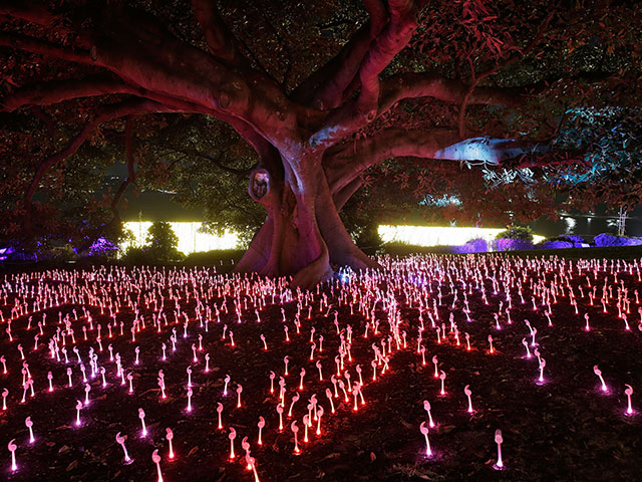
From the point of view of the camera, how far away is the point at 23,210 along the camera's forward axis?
12.2 m

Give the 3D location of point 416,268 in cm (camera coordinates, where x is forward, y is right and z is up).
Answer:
(1351, 292, -84)

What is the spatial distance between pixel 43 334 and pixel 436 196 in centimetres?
1212

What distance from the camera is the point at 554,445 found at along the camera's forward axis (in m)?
3.26

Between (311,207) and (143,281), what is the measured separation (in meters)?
5.98

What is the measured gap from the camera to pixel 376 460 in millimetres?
3271

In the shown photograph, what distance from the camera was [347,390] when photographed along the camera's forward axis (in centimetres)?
463

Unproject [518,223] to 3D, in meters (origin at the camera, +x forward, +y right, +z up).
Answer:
(41.19, 18.34, 1.63)

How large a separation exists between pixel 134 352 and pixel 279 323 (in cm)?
223

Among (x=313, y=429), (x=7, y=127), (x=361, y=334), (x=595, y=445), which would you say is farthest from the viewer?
(x=7, y=127)

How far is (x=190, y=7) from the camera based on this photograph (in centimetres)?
1172

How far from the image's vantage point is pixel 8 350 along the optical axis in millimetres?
6488

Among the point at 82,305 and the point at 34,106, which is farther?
the point at 34,106

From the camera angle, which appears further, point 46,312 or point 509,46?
point 46,312

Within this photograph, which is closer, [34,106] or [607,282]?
[607,282]

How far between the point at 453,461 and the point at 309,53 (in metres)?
12.5

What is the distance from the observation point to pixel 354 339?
6.23 m

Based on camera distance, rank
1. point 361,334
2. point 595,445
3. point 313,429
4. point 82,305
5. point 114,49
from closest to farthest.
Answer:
1. point 595,445
2. point 313,429
3. point 361,334
4. point 114,49
5. point 82,305

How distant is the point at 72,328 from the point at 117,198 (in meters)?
9.81

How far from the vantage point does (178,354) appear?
5961 mm

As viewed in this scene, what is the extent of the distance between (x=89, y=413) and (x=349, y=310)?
4511mm

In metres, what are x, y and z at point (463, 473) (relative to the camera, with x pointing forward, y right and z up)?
(3.01, 0.97, -1.58)

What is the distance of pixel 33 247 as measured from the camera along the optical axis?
1593cm
